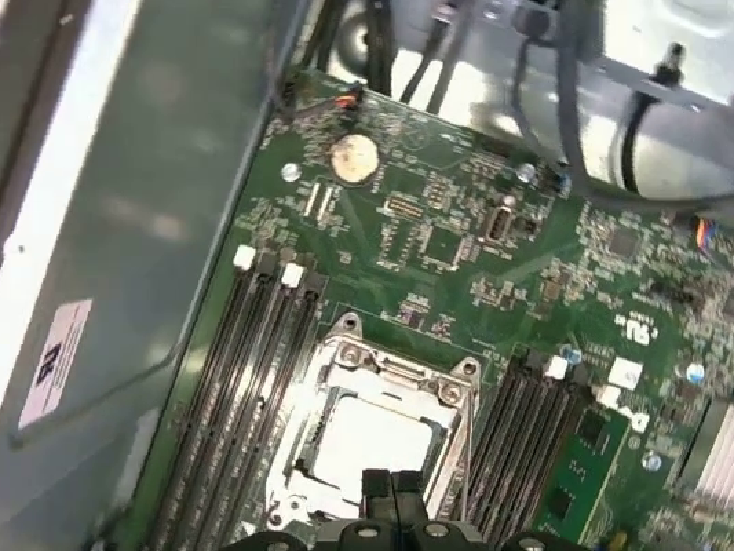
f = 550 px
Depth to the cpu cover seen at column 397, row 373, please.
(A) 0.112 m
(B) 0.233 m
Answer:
(B)
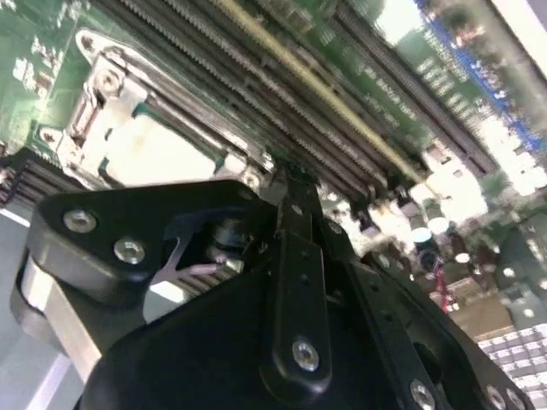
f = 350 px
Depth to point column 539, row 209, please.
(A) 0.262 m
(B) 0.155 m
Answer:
(B)
